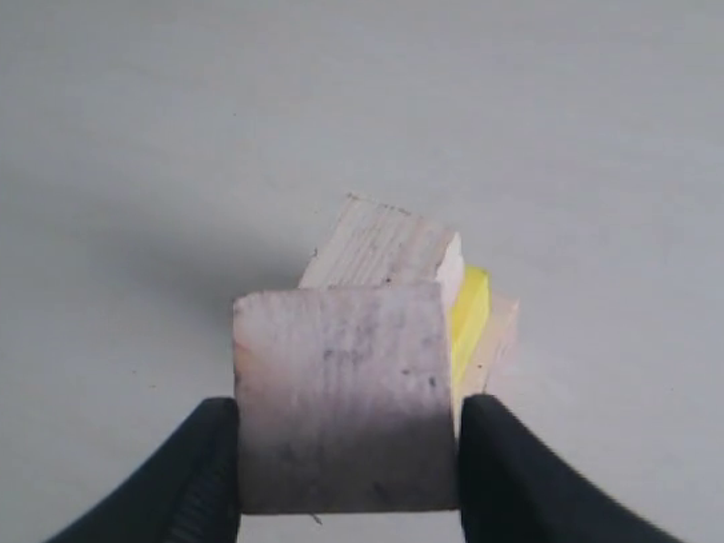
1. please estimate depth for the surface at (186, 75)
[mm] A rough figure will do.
Around 561 millimeters
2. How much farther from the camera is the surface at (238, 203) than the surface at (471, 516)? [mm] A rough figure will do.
Around 392 millimeters
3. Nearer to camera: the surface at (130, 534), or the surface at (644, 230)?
The surface at (130, 534)
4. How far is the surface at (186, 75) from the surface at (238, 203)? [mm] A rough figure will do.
Around 143 millimeters
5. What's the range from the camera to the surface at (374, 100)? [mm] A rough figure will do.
Around 514 millimeters
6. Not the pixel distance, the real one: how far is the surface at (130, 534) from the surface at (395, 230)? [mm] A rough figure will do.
Around 195 millimeters
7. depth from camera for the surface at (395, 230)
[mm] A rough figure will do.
Around 258 millimeters
